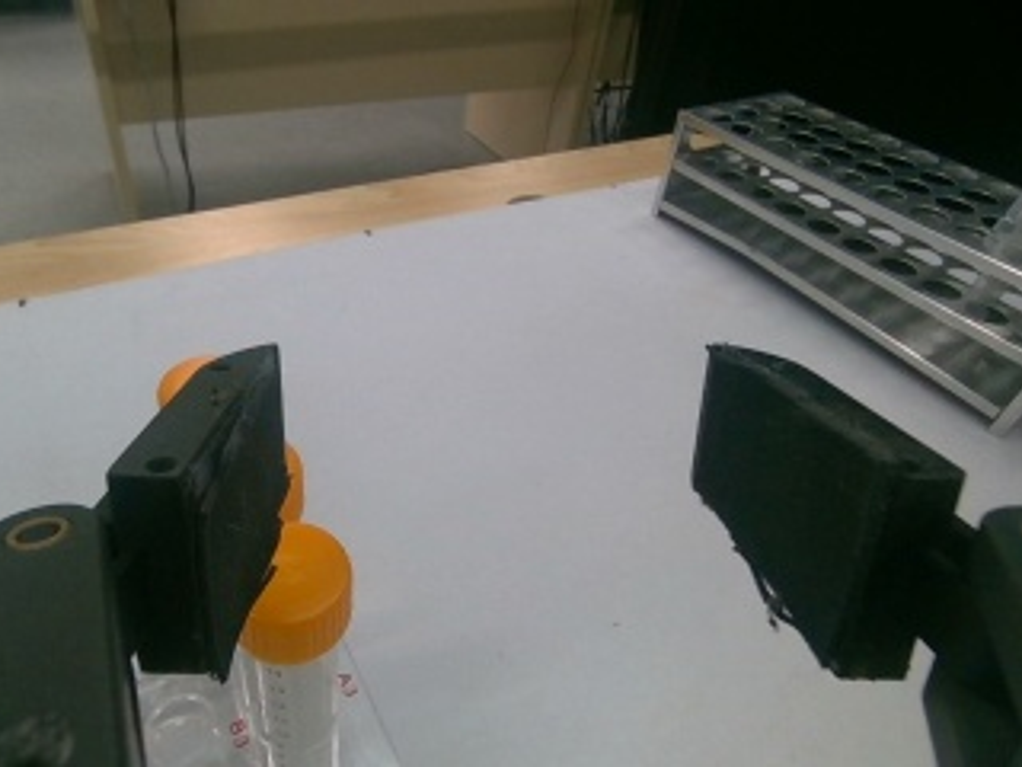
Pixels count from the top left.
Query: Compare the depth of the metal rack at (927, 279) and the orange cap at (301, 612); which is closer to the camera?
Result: the orange cap
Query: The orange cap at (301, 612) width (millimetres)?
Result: 14 mm
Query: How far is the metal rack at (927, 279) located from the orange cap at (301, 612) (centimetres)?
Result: 38.1 cm
